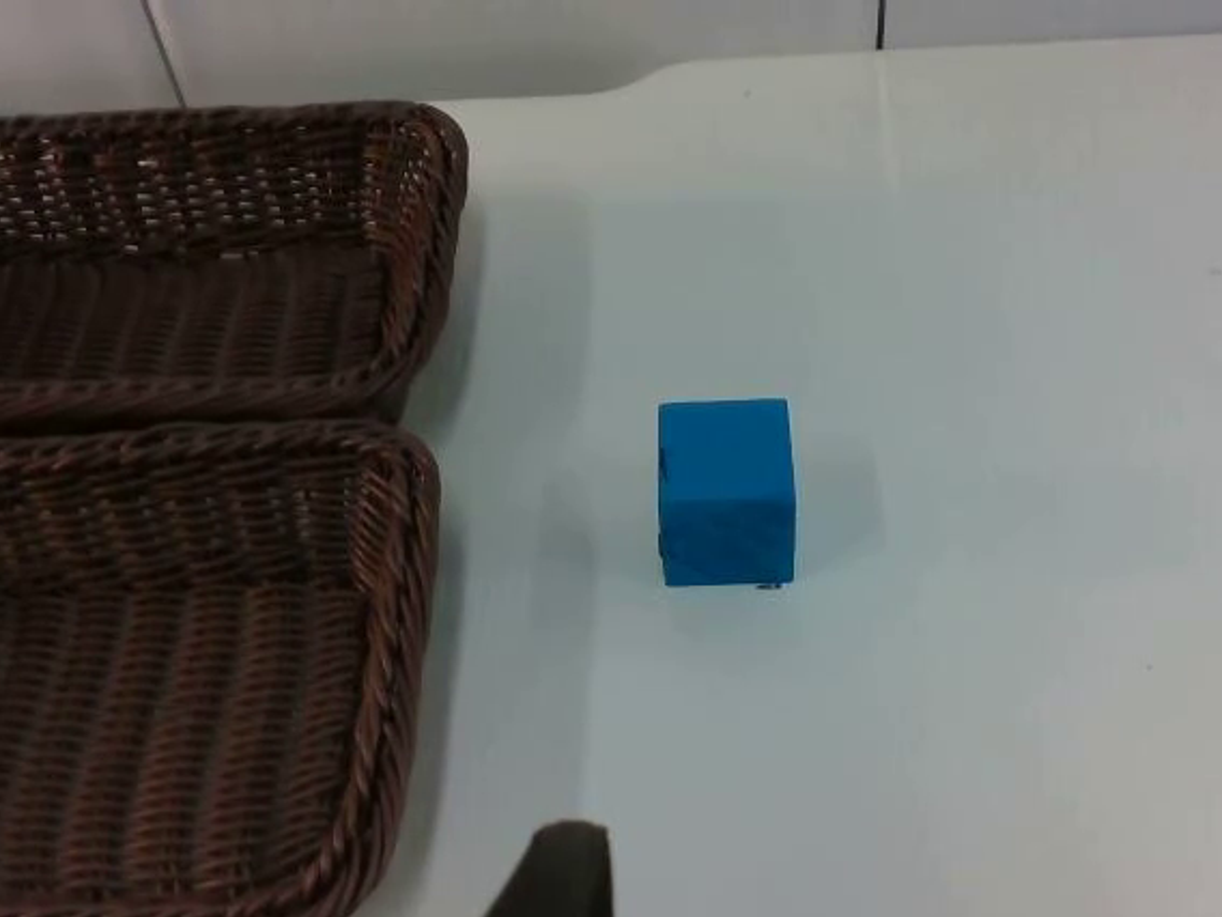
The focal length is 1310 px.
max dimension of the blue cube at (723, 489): 0.067 m
